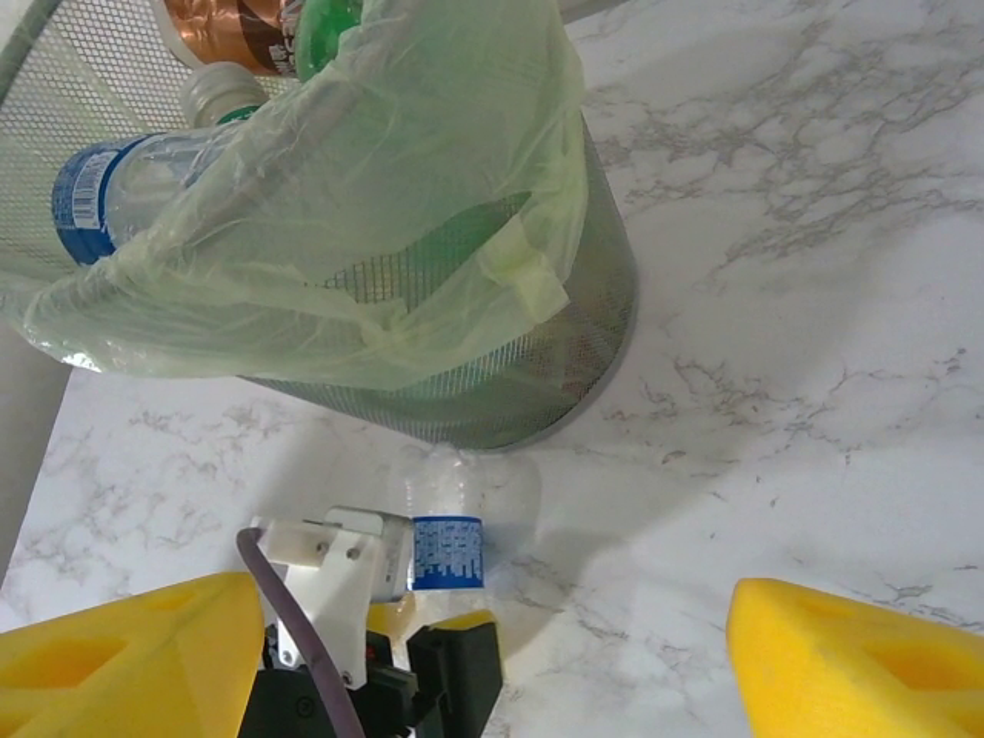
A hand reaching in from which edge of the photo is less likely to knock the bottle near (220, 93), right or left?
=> right
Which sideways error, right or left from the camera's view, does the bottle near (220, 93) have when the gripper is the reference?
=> left
